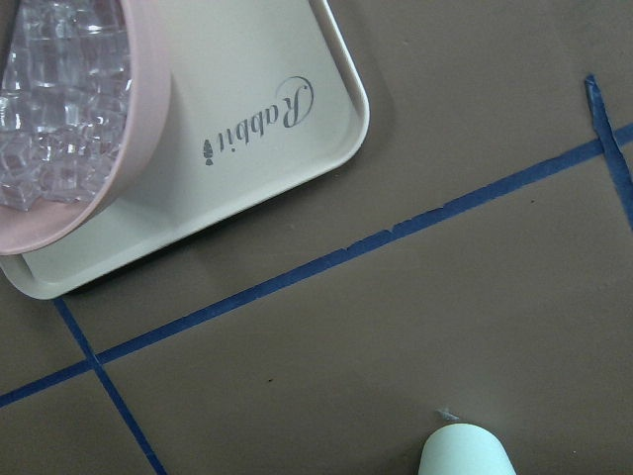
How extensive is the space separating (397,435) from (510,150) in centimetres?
21.7

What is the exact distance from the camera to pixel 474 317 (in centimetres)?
30.6

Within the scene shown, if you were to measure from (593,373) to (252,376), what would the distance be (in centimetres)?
23.7

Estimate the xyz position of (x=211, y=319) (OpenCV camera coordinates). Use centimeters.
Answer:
(-8.0, 6.0, 34.9)

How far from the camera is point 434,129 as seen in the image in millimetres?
282

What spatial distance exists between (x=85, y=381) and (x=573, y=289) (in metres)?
0.383

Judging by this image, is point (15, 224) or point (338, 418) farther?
point (338, 418)

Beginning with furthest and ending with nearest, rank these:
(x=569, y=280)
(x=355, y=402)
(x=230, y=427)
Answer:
1. (x=230, y=427)
2. (x=355, y=402)
3. (x=569, y=280)

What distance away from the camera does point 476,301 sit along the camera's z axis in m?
0.303

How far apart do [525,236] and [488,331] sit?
0.068 m

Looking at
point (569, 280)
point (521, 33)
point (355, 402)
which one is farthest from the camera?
point (355, 402)

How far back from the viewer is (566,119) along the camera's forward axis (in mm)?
266

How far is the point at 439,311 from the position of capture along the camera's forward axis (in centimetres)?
31.0

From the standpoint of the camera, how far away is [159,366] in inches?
14.59

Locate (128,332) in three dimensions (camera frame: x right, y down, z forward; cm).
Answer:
(-15.1, 7.4, 36.9)

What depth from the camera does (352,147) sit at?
283mm

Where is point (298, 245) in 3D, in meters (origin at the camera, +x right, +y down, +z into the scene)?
(-0.013, 0.004, 0.320)

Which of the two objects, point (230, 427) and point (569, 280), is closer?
point (569, 280)

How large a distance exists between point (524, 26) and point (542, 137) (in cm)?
6.3

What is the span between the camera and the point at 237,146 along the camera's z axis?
30.8cm

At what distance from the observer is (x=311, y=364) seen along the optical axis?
341 millimetres

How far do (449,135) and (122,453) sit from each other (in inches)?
14.84

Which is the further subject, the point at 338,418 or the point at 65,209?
the point at 338,418
